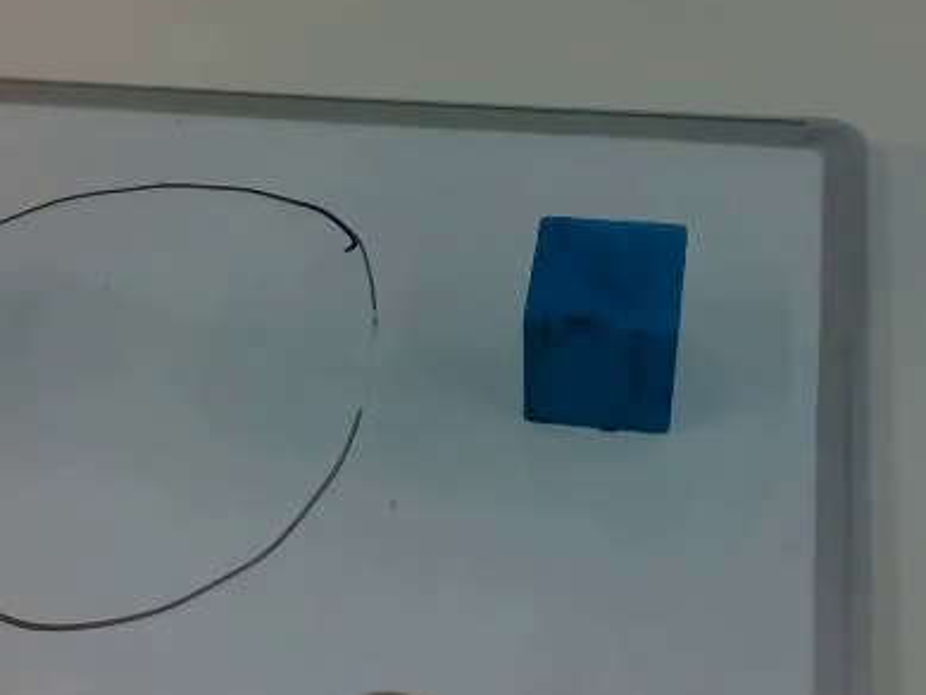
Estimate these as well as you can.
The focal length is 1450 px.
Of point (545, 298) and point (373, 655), point (373, 655) is lower.
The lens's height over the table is 36.9 centimetres.
